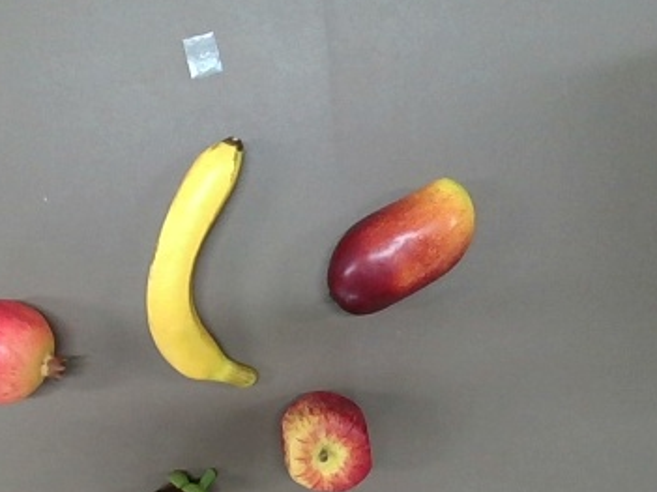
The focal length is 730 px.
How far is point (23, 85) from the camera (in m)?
0.55
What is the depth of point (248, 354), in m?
0.57
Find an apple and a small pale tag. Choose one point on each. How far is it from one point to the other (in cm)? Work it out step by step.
Apple: pixel (324, 440), depth ~ 52.1 cm
Small pale tag: pixel (203, 55), depth ~ 53.7 cm
Offset across the image ~ 29.5 cm
Depth offset = 53.7 - 52.1 = 1.6 cm
Total distance = sqrt(offset across the image**2 + depth offset**2) = sqrt(29.5**2 + 1.6**2) = 29.5 cm
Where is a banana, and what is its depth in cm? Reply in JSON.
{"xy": [186, 270], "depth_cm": 53.1}
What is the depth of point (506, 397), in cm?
57.0
